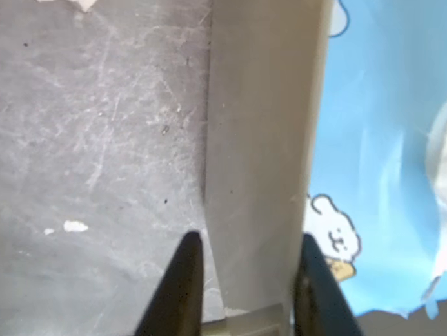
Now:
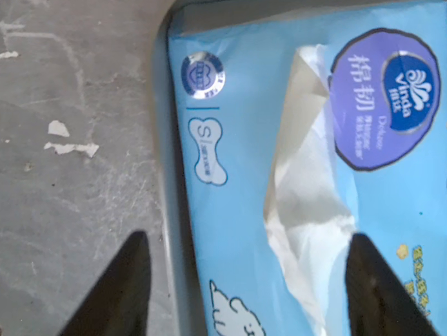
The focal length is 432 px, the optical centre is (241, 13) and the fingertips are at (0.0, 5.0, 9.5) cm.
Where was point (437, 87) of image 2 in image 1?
out of view
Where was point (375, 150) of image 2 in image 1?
out of view
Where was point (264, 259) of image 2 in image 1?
[377, 139]
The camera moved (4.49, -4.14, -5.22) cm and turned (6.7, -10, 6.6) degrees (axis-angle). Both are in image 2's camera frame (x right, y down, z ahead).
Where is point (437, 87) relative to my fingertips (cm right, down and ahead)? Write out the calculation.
Match in image 1: out of view, so can't triangulate
Depth by eye ≈ 14.8 cm
Right of the camera = (x − centre x) × depth / focal length = (437 − 241) × 14.8 / 432 = 6.7 cm
Down from the camera = (y − centre y) × depth / focal length = (87 − 13) × 14.8 / 432 = 2.5 cm
From the fingertips = (right, down, depth) − fingertips = (6.7, 2.5, 14.8) − (0.0, 5.0, 9.5) = (6.7, -2.5, 5.3) cm
Would closing now pinch that exact spot? no
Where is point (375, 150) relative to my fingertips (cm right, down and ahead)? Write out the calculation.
Match in image 1: out of view, so can't triangulate
Depth by eye ≈ 14.5 cm
Right of the camera ≈ 4.5 cm
Down from the camera ≈ 4.3 cm
From the fingertips = (right, down, depth) − fingertips = (4.5, 4.3, 14.5) − (0.0, 5.0, 9.5) = (4.5, -0.7, 5.0) cm
Would closing now pinch that exact spot? no
